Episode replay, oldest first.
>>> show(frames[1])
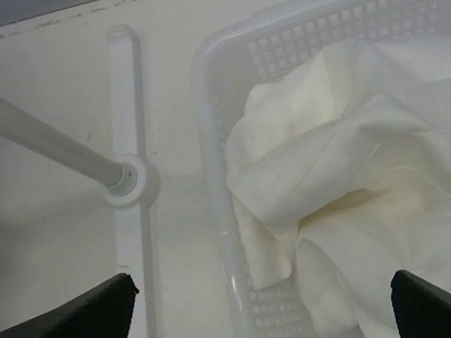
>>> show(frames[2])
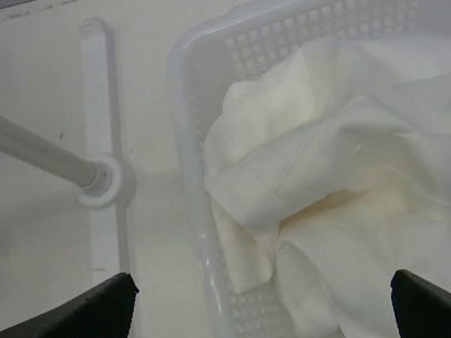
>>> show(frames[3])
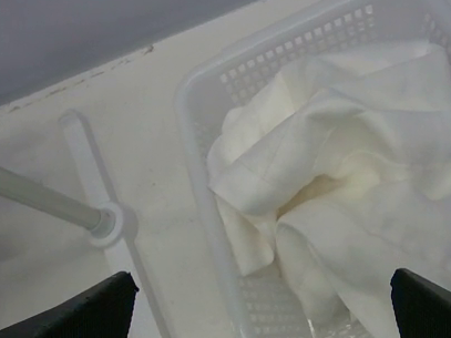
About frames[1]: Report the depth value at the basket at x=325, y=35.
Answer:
about 37.2 centimetres
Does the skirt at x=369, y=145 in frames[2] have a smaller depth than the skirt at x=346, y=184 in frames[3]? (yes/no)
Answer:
yes
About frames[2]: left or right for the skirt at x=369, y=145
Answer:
right
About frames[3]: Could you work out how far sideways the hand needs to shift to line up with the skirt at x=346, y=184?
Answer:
6.9 centimetres right
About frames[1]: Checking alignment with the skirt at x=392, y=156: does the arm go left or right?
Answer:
right
